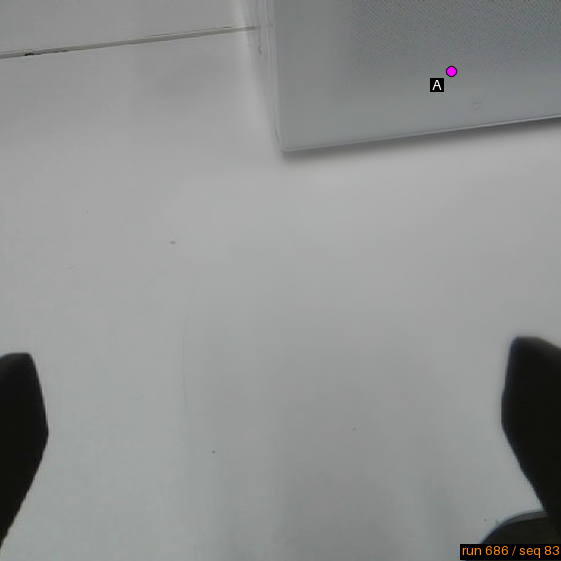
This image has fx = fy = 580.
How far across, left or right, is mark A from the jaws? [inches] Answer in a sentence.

The left/right gap between the gripper fingers and mark A measures 5.9 in to the right.

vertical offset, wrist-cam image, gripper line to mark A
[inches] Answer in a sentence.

In the wrist camera image, the vertical offset of mark A from the gripper's pointing line is 1.7 in up.

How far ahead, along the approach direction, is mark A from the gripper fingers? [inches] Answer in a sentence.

The forward distance from the fingertips along the gripper's pointing direction to mark A is 15.5 in.

